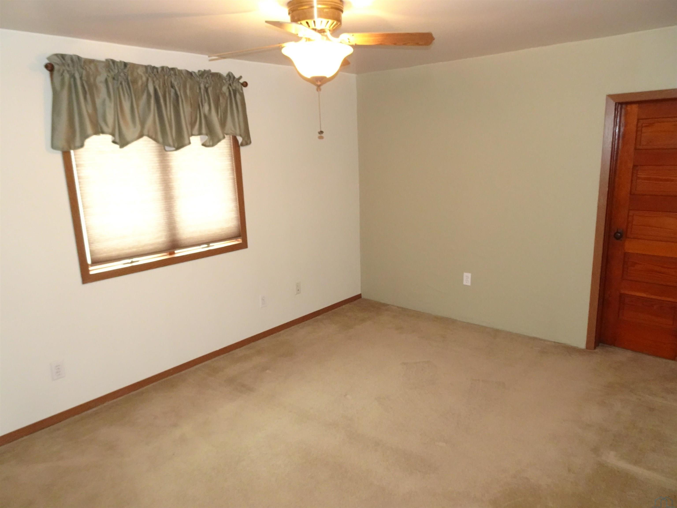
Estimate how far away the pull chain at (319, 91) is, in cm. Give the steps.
Edge pixels: (319, 85), (321, 139)
Real span ≈ 25.8 cm
Span in pixels = √((321 − 319)² + (139 − 85)²) = 54 px
Focal length ≈ 470 px
Depth = focal length × real span / span in pixels = 470 × 25.8 / 54 = 224.6 cm
